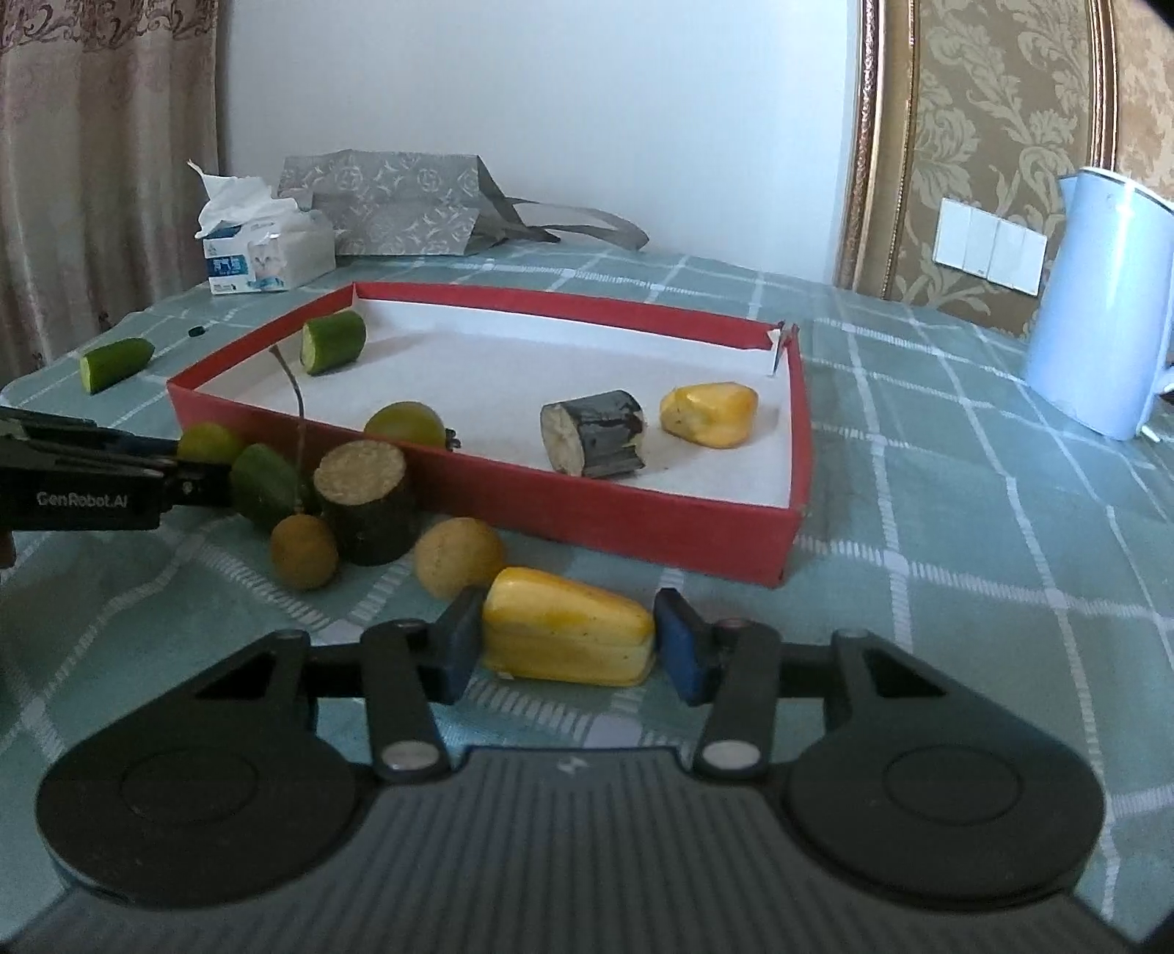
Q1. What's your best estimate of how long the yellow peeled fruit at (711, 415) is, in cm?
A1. 4.6 centimetres

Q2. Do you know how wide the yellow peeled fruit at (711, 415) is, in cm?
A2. 3.0 centimetres

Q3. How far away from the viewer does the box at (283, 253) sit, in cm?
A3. 47.6 centimetres

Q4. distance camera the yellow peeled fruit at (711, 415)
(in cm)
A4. 24.7 centimetres

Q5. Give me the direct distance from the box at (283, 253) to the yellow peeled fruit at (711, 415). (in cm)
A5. 46.7 centimetres

